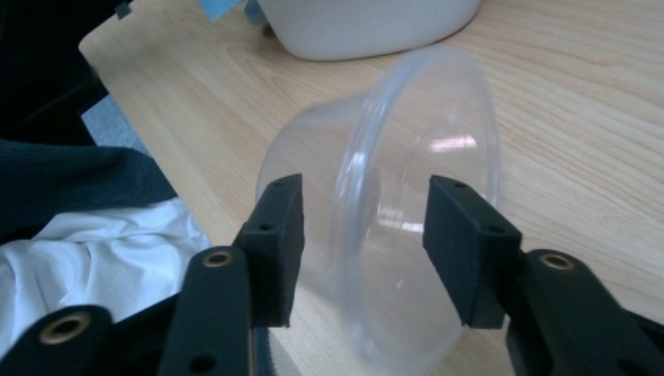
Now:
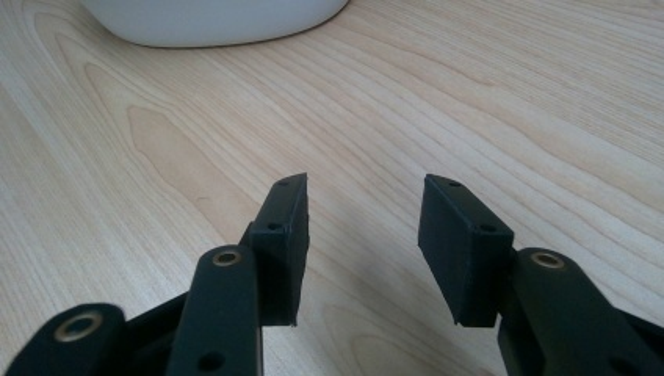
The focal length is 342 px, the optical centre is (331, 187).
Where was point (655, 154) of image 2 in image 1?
out of view
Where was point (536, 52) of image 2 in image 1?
[649, 35]
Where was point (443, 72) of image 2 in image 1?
[564, 60]
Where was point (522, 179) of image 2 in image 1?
[644, 130]
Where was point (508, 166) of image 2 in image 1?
[630, 122]
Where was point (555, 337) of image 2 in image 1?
on the gripper
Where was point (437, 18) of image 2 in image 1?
[553, 19]
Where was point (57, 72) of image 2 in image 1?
[253, 85]
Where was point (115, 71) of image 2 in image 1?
[296, 80]
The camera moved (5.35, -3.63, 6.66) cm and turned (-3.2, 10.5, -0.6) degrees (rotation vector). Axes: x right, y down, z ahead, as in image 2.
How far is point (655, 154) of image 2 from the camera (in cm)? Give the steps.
Same point in image 1: out of view, so can't triangulate
Depth by eye ≈ 13.8 cm
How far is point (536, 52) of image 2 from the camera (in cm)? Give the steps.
Same point in image 1: (649, 35)
Lens distortion: small
With the camera's turn undone = (649, 35) rotated by (3.2, -10.5, 0.6) degrees = (555, 37)
Disparity in x = 555 - 536 = 19 px
Pixels from centre = 555 - 331 = 224 px
Depth = (focal length · move right - pixels from centre · move ahead) / disparity = (342 · 5.35 - 224 · 6.66) / 19 = (1829.7 - 1491.84) / 19 = 337.86 / 19 = 17.8 cm
